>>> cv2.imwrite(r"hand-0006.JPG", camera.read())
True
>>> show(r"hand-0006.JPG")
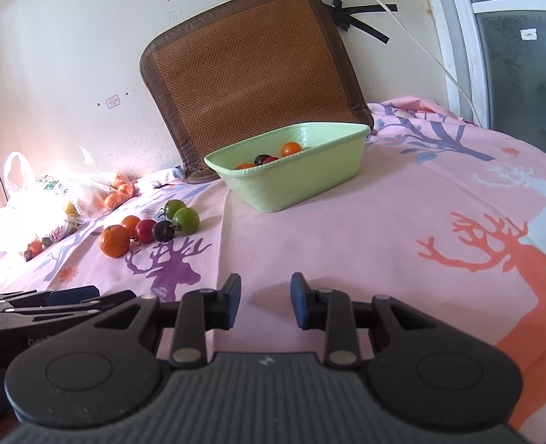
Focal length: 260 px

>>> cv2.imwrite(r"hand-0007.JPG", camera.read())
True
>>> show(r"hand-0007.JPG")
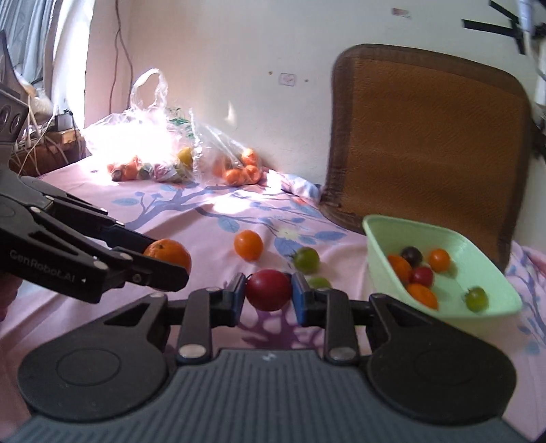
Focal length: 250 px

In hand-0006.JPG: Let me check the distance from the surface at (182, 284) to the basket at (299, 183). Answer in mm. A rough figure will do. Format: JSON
{"answer_mm": 139}
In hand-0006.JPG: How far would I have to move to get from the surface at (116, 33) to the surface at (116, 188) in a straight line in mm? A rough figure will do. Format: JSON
{"answer_mm": 341}
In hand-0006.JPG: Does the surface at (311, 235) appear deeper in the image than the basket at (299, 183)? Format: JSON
{"answer": false}
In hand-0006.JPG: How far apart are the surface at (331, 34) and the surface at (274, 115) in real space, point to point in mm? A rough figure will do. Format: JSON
{"answer_mm": 200}
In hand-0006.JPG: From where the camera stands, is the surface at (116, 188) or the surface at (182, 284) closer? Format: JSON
{"answer": "surface at (182, 284)"}
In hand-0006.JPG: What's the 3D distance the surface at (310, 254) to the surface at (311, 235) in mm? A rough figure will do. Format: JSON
{"answer_mm": 23}
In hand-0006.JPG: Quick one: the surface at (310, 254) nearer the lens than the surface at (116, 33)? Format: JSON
{"answer": true}
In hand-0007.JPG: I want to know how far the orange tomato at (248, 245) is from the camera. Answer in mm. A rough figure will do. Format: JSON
{"answer_mm": 256}
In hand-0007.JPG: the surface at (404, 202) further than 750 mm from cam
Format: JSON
{"answer": false}
